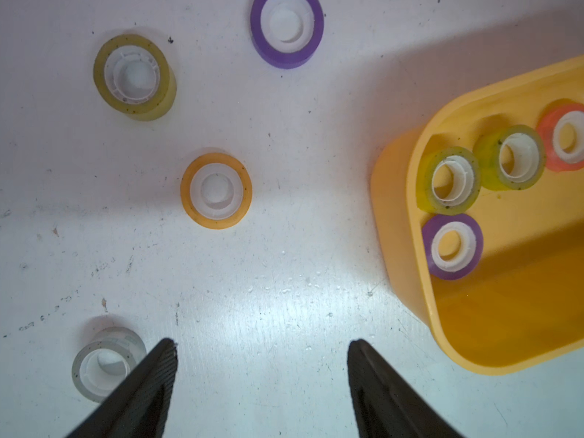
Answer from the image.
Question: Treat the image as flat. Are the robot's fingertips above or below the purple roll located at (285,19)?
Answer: below

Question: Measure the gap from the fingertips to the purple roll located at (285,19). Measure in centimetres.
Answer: 20.7 centimetres

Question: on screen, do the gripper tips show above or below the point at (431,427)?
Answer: above

